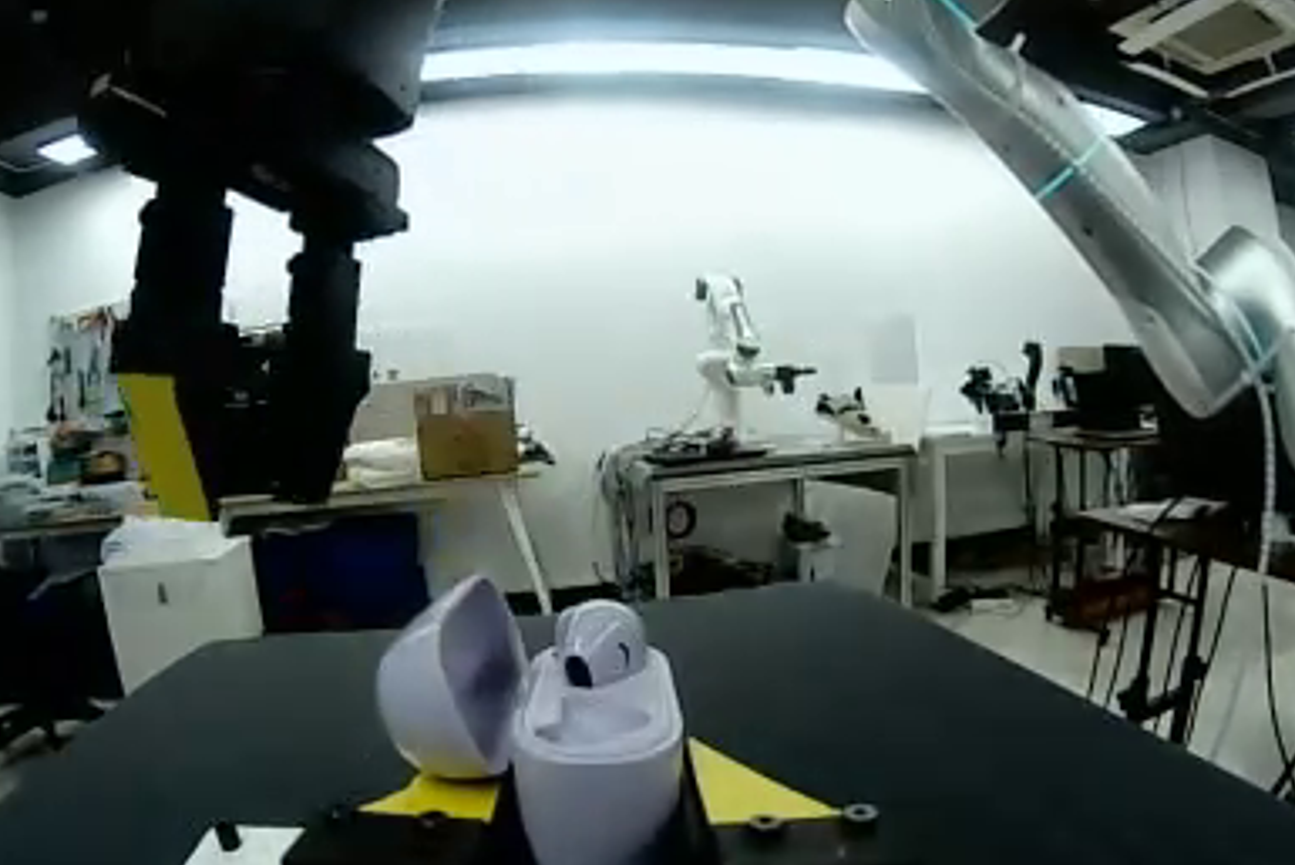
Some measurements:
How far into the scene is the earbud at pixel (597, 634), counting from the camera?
Approx. 107 millimeters.

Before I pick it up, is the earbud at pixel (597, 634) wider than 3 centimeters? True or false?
False.

